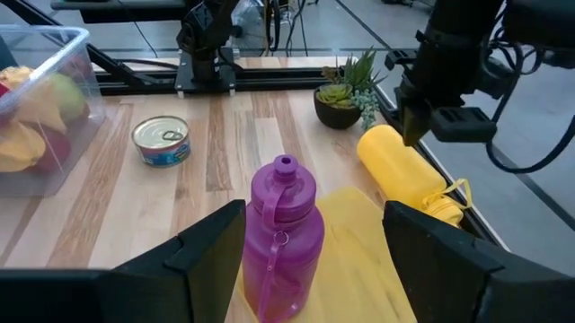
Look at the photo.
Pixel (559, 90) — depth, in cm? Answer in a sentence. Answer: The z-distance from the camera to pixel (559, 90) is 273.9 cm.
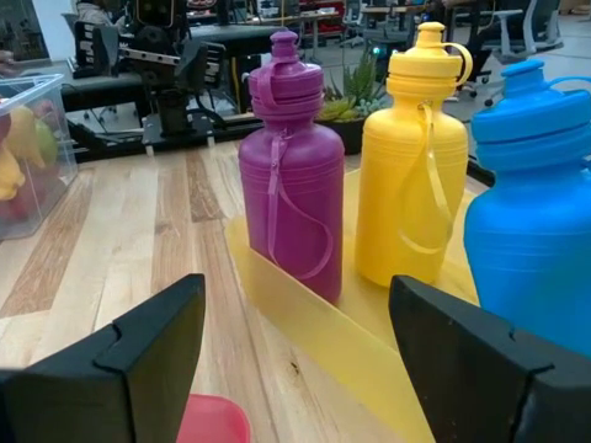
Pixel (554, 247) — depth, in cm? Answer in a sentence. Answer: The z-distance from the camera to pixel (554, 247) is 18.7 cm.
